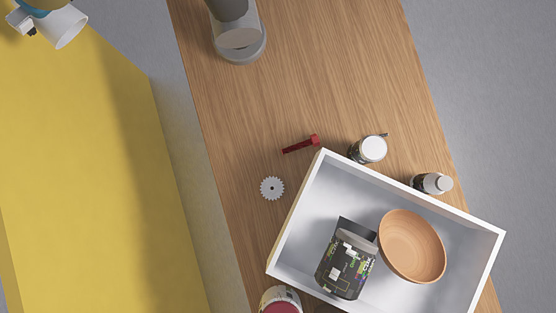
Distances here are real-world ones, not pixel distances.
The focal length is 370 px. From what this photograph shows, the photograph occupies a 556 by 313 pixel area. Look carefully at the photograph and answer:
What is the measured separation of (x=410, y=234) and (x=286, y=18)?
0.555m

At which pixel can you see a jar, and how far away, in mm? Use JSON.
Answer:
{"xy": [345, 264], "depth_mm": 648}

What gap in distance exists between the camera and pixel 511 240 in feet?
4.679

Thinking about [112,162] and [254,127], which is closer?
[254,127]

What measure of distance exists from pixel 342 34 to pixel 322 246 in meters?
0.483

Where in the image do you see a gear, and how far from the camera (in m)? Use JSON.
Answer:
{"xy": [267, 188], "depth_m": 0.813}

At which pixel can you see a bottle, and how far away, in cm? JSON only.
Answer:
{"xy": [431, 183], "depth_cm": 72.5}

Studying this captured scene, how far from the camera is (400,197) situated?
0.822 meters

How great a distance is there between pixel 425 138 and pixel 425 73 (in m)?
0.750

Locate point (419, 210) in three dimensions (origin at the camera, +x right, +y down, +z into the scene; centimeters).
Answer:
(31.3, 11.9, 82.0)

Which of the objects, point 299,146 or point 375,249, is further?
point 299,146

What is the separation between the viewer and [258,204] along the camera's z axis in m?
0.822

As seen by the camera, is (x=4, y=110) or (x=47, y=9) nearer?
(x=47, y=9)

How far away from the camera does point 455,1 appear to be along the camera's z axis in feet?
4.931

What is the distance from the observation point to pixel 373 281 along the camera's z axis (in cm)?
80.7

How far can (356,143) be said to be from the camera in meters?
0.745

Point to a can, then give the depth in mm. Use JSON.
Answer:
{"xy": [367, 149], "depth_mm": 699}

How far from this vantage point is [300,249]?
812 millimetres

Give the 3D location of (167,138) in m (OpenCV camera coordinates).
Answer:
(-0.431, -0.069, 1.452)

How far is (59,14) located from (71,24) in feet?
0.069

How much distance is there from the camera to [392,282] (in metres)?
0.807
